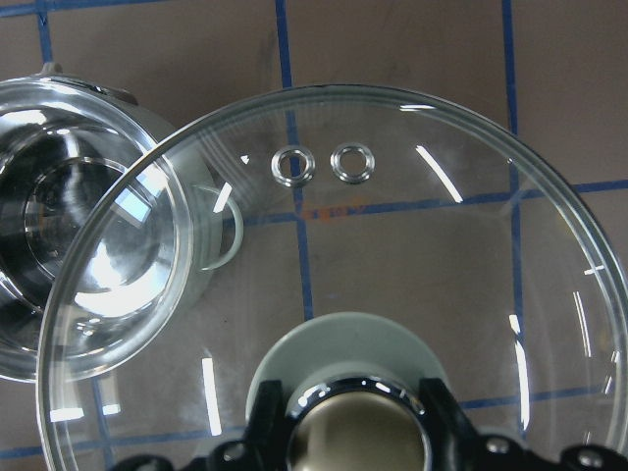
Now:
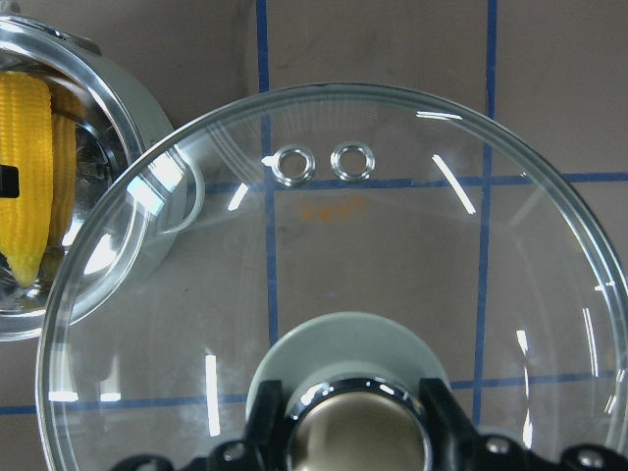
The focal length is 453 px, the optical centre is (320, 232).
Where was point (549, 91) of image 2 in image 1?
[571, 103]
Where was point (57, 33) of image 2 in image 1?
[97, 89]
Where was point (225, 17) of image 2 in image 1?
[250, 59]
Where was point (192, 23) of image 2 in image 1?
[219, 67]
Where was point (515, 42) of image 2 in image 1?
[533, 59]
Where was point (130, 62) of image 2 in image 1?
[162, 108]
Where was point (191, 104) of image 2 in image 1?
hidden
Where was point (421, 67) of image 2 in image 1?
[442, 90]
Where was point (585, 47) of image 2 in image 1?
[603, 58]
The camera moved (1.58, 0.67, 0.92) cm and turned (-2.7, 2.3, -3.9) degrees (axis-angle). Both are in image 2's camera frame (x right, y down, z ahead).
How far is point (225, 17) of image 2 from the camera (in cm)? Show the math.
Same point in image 1: (250, 59)
Lens distortion: small
Without the rotation = (250, 59) rotated by (2.7, -2.3, 3.9) degrees = (243, 28)
Shift in x = 243 - 225 = 18 px
Pixels from centre = 243 - 320 = -77 px
Depth = (focal length * move right - pixels from centre * move ahead) / shift = (453 * 1.58 - (-77) * 0.92) / 18 = (715.74 - (-70.84)) / 18 = 786.58 / 18 = 43.7 cm
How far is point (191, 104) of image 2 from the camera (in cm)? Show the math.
Same point in image 1: hidden, so can't triangulate
Depth: about 45.6 cm
